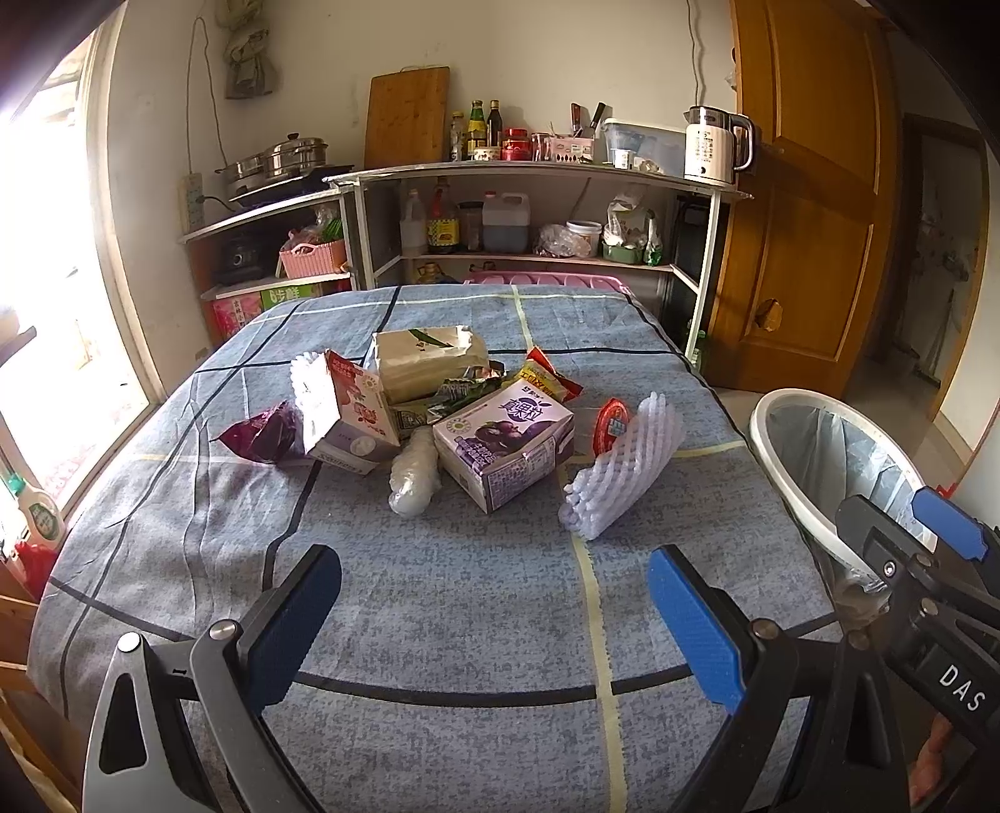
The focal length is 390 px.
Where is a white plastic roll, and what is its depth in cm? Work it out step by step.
Location: (413, 471)
Edge pixels: (390, 472), (439, 472)
Size in pixels = 439 − 390 = 49 px
Real size ≈ 2.8 cm
Distance from the camera = focal length × real size ÷ size in pixels = 390 × 2.8 ÷ 49 = 22.3 cm
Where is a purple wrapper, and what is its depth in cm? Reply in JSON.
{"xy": [262, 431], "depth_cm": 22.3}
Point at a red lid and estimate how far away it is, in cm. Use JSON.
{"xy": [611, 424], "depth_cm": 23.5}
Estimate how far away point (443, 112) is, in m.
0.985
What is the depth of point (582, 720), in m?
0.125
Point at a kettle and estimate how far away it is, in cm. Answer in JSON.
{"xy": [713, 144], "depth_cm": 65.2}
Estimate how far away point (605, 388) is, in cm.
31.8
